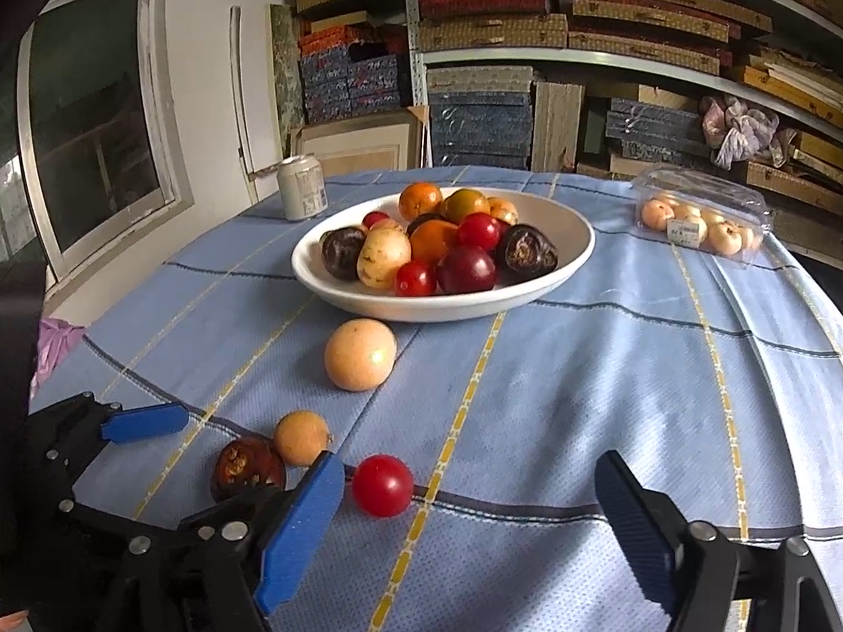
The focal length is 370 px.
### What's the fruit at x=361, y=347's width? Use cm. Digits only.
4.1

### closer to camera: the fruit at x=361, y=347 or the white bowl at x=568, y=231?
fruit

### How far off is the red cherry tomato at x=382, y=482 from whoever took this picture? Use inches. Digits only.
5.5

